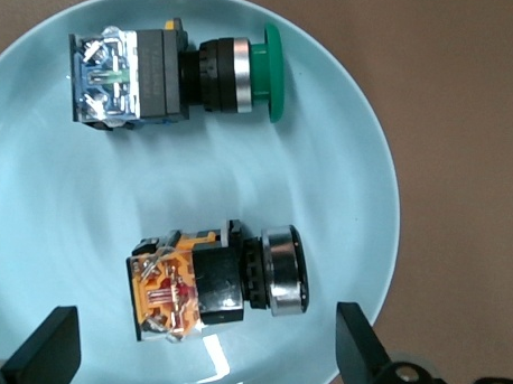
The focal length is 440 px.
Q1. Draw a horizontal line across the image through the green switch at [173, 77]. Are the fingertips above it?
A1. No.

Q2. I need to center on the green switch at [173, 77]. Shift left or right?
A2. Should be left.

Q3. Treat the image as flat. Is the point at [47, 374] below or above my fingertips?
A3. The point at [47, 374] appears below the fingertips in the image.

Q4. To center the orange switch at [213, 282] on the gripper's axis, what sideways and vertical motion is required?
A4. You'd go 0.1 cm right and 1.4 cm up.

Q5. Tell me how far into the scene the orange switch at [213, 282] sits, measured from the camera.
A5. Looks like 15.9 cm.

